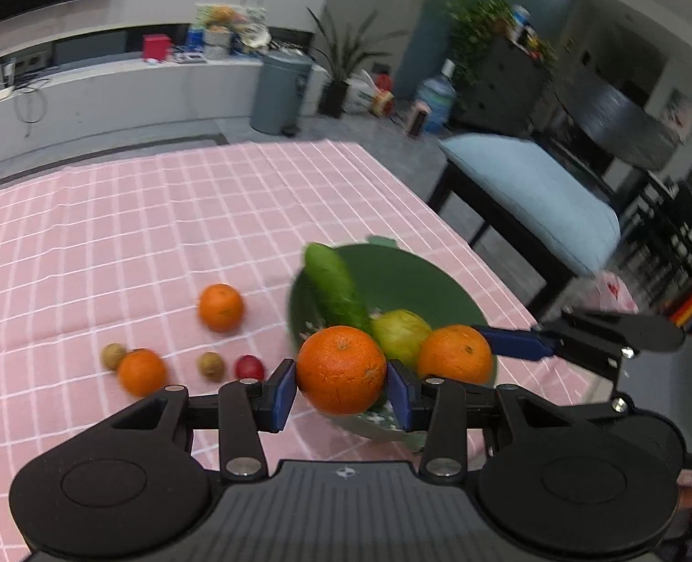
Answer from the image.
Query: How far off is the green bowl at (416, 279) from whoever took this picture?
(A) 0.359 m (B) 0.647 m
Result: A
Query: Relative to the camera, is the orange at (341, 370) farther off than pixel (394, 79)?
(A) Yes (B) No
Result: B
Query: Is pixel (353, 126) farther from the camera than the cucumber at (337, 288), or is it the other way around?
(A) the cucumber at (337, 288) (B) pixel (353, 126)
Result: B
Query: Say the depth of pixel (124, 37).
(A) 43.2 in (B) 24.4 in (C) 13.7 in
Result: A
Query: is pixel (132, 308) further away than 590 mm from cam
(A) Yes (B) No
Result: B
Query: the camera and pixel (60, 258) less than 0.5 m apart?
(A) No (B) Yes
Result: B
